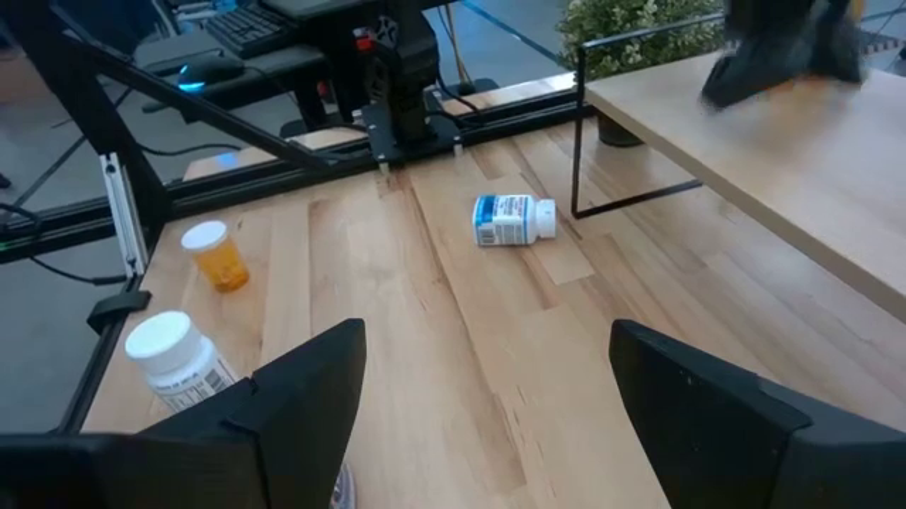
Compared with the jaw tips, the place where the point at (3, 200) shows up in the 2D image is higher.
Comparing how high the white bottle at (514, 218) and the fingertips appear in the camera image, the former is higher.
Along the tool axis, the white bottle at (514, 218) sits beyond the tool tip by 34.9 centimetres.
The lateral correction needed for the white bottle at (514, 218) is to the right.
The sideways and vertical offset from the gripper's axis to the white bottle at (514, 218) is 5.3 centimetres to the right and 6.8 centimetres down.
